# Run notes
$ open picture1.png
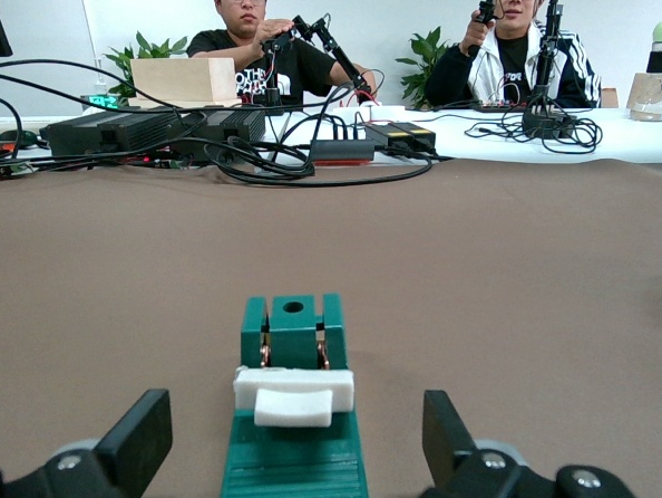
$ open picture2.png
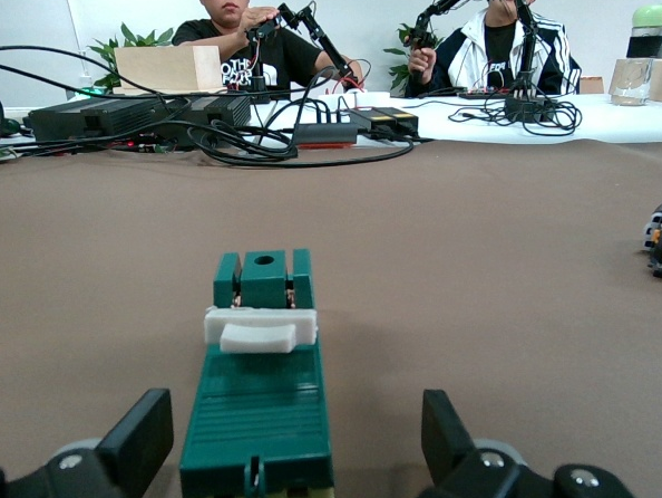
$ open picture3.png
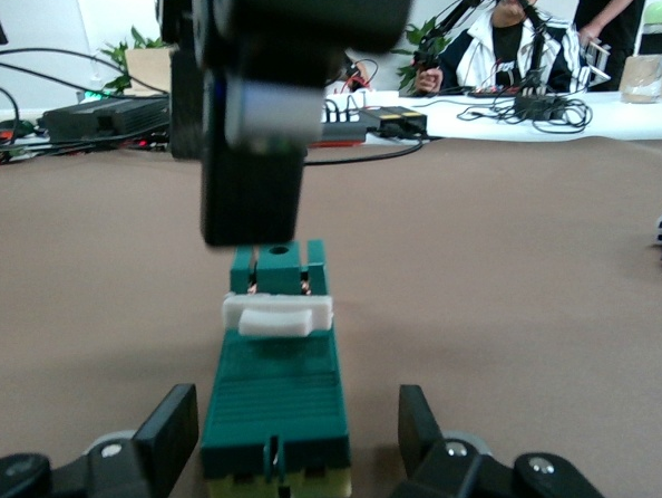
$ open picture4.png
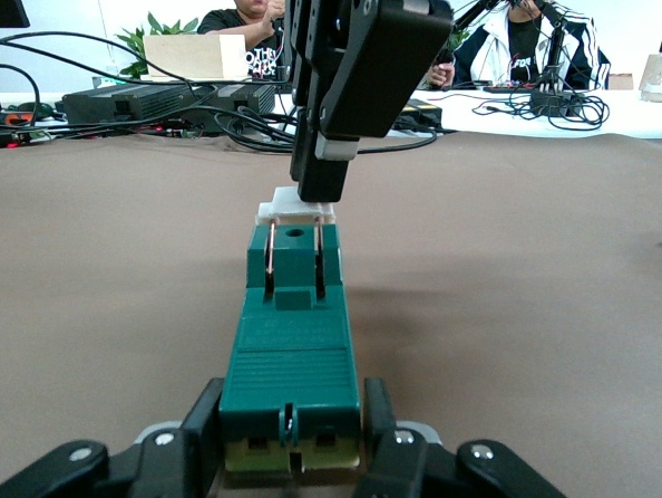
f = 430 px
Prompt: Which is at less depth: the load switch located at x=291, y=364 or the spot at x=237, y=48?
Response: The nearer one is the load switch located at x=291, y=364.

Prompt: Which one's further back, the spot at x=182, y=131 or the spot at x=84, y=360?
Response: The spot at x=182, y=131 is farther.

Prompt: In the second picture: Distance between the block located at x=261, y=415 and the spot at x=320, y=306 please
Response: About 0.112 m, straight-line.

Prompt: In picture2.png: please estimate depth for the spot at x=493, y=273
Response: Its depth is about 0.274 m.

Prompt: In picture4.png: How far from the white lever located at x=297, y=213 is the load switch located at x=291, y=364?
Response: Approximately 0.088 m.

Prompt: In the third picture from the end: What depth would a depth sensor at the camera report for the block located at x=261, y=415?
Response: 0.134 m.

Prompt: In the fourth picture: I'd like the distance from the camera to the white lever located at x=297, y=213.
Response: It's about 0.213 m away.

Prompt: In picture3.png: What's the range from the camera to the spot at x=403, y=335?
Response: It's roughly 0.212 m from the lens.

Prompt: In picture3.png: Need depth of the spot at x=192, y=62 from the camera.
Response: 0.174 m from the camera.

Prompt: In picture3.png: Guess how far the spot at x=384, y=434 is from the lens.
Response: It's roughly 0.158 m from the lens.

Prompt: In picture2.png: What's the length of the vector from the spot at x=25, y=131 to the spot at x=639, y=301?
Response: Roughly 0.950 m.

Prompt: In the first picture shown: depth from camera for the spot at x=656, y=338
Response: The depth is 0.234 m.

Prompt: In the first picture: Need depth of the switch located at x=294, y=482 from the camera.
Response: It's roughly 0.126 m from the lens.

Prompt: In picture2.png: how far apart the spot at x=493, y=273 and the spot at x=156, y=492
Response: I get 0.219 m.

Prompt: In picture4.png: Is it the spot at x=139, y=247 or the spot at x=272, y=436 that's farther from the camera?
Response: The spot at x=139, y=247, I'd say.

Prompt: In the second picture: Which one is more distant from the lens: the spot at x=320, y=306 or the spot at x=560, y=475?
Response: The spot at x=320, y=306, I'd say.

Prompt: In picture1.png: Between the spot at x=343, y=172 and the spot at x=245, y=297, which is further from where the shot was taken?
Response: the spot at x=343, y=172

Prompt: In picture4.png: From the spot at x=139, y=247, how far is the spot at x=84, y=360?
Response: ~0.118 m

